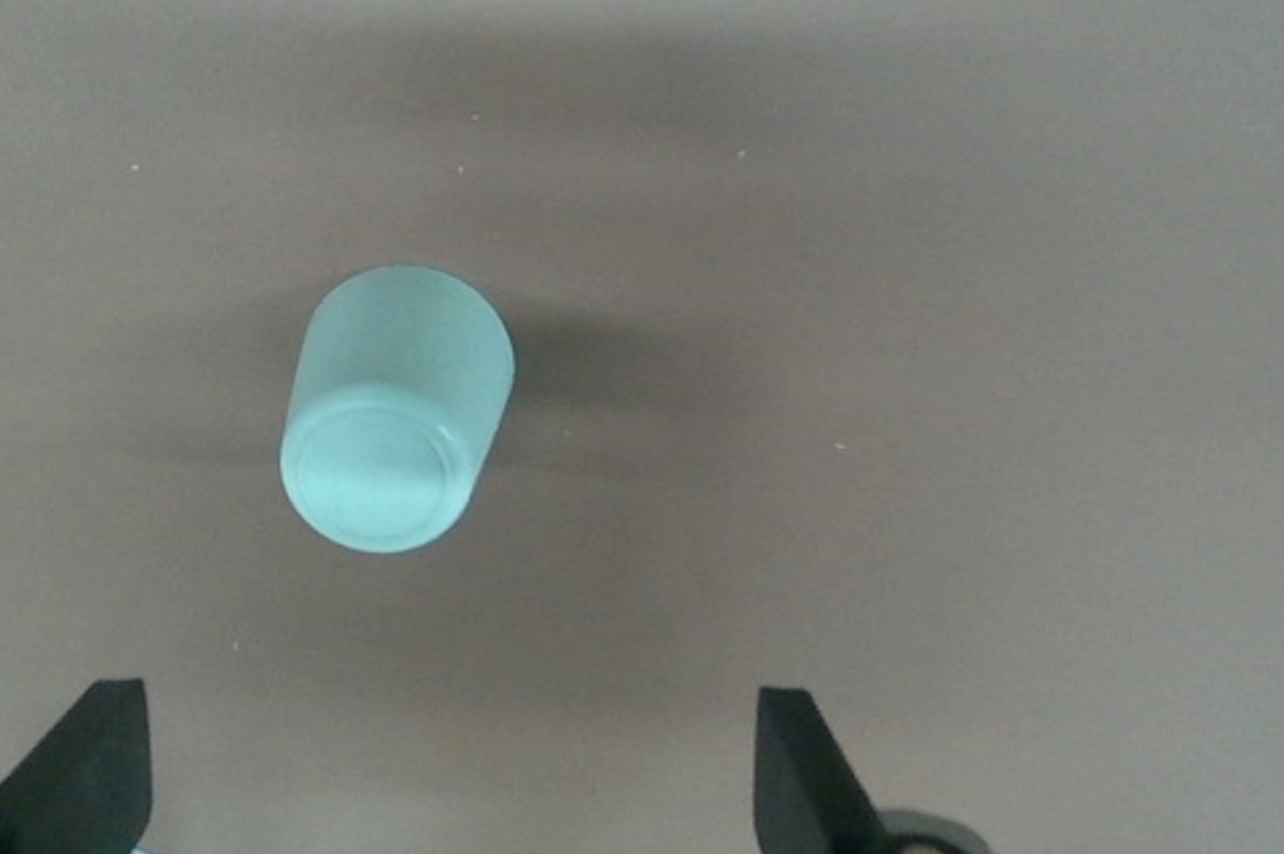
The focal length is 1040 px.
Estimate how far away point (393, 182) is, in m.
0.349
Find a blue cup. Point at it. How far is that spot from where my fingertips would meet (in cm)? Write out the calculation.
Where the fingertips would meet: pixel (461, 711), depth ≈ 16.4 cm
Blue cup: pixel (407, 364), depth ≈ 30.9 cm
Forward = object depth - fingertip depth = 30.9 - 16.4 = 14.5 cm
Right of the fingertips ≈ -2.6 cm
Down from the fingertips ≈ -5.1 cm
Total distance = √(forward² + right² + down²) = √(14.5² + (-2.6)² + (-5.1)²) = 15.6 cm
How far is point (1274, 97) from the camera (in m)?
0.334
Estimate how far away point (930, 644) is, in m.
0.418
